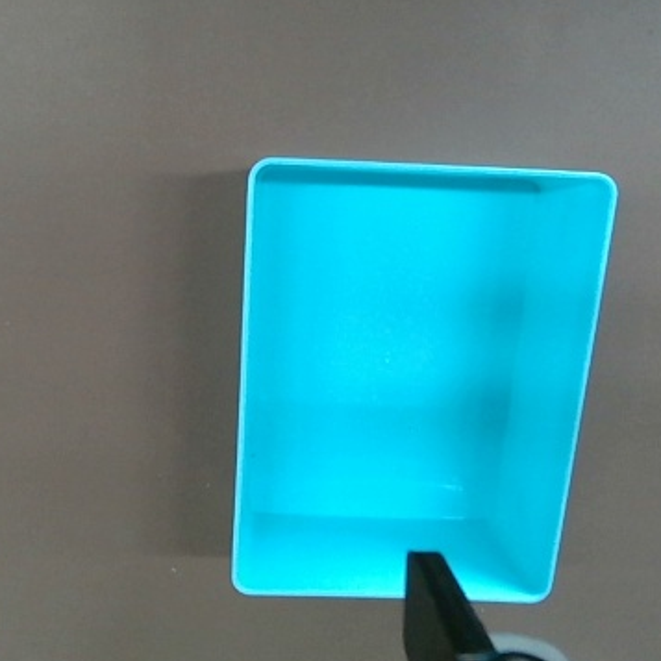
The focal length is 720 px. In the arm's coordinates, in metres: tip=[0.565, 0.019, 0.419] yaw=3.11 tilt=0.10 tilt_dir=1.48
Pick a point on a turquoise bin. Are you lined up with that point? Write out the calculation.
Turquoise bin: pixel (423, 299)
Where the gripper would land: (233, 269)
Gap right in the image: about 0.153 m
Gap up in the image: about -0.026 m
Image right, in the arm's axes = (cos(yaw), sin(yaw)) = (cos(3.11), sin(3.11)) = (-1.000, 0.032)
Image up, in the arm's axes = (-sin(yaw), cos(yaw)) = (-0.032, -1.000)
Move = gap right * image right + gap up * image up = 0.153 * (-1.000, 0.032) + (-0.026) * (-0.032, -1.000) = (-0.152, 0.031) m
New position = tip + move = (0.565, 0.019) + (-0.152, 0.031) = (0.413, 0.050) m
Length of the move = sqrt((-0.152)^2 + 0.031^2) = 0.155 m
Lined up (within 0.02 m)? 0.155 >= 0.02, so no
